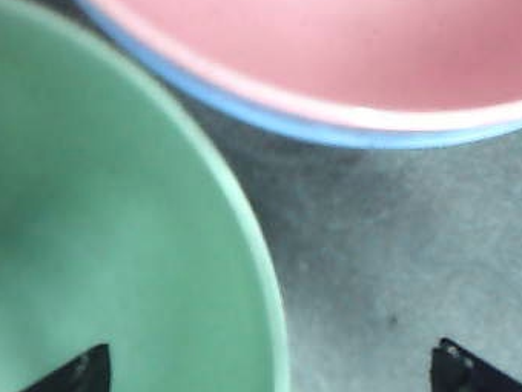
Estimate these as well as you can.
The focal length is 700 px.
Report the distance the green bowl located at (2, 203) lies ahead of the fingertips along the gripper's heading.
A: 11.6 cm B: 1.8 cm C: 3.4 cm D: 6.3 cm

D

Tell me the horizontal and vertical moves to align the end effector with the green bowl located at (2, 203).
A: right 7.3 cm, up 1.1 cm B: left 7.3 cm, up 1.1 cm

B

